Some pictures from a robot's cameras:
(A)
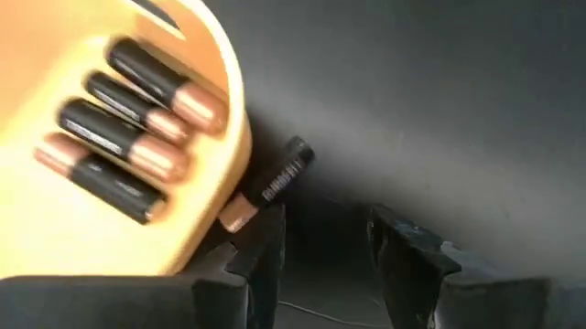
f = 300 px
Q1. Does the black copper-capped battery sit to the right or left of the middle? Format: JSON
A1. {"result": "left"}

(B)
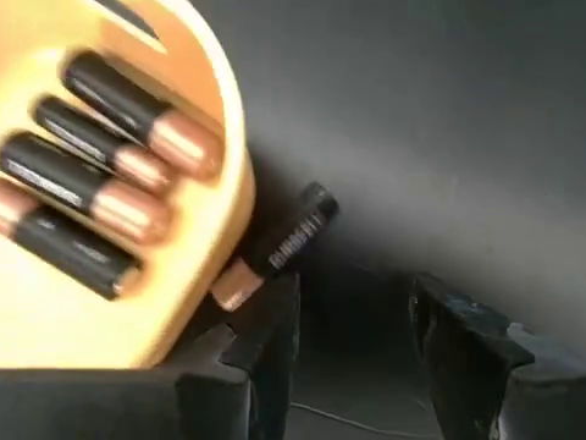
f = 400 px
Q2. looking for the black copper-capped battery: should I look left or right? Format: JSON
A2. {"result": "left"}

